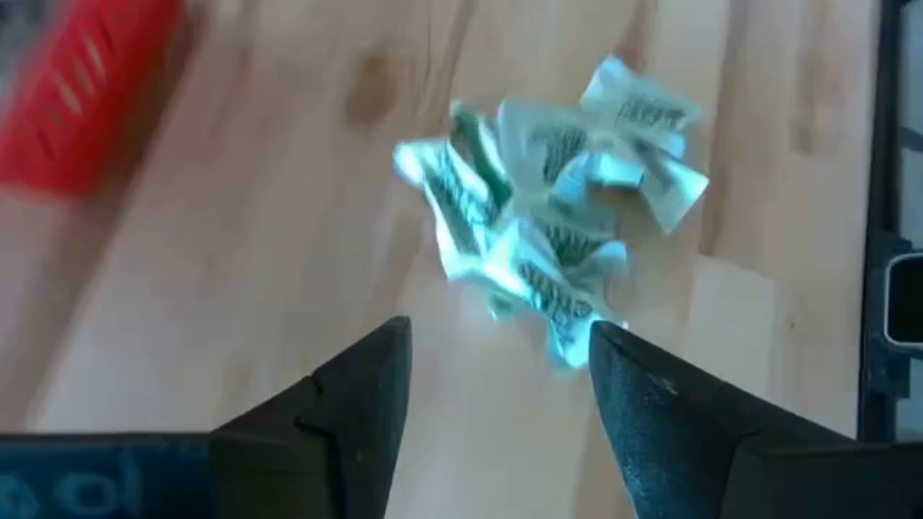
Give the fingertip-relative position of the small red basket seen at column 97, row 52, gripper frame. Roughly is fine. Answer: 124 mm left, 68 mm up, 60 mm forward
